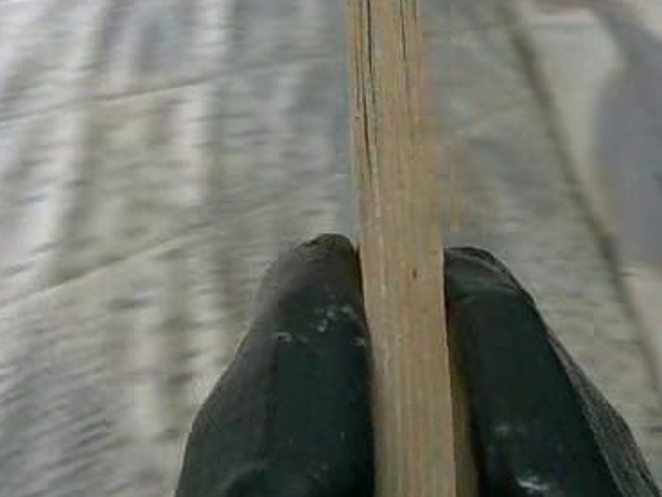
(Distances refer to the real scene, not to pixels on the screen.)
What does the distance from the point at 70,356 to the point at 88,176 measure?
0.106 metres

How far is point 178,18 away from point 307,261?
45.6 cm

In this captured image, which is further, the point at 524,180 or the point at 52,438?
the point at 524,180

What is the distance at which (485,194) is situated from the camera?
510mm

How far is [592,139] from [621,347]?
0.166m

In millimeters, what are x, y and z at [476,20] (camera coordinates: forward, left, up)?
(716, -144, 225)

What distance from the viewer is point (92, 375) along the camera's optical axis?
29.0 centimetres

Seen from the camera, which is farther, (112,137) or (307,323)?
(112,137)

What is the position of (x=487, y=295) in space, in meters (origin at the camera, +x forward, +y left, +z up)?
(0.074, -0.016, -0.005)

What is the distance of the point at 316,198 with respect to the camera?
422mm

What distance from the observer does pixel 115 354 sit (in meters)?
0.300

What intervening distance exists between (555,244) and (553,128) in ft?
0.517

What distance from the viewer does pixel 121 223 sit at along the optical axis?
0.350m

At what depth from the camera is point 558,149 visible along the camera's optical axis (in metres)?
0.602

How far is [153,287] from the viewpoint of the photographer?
33.1cm

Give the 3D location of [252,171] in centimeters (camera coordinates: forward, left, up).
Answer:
(41.5, 4.5, 4.4)

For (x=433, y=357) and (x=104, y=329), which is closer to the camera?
(x=433, y=357)

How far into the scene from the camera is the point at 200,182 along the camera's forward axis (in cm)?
39.2

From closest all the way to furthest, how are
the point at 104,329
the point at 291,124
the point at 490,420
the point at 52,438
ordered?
the point at 490,420
the point at 52,438
the point at 104,329
the point at 291,124

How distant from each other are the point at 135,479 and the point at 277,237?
0.505 feet

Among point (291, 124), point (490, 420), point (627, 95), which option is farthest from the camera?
point (627, 95)

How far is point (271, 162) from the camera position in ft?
1.407

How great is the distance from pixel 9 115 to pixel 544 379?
0.364m
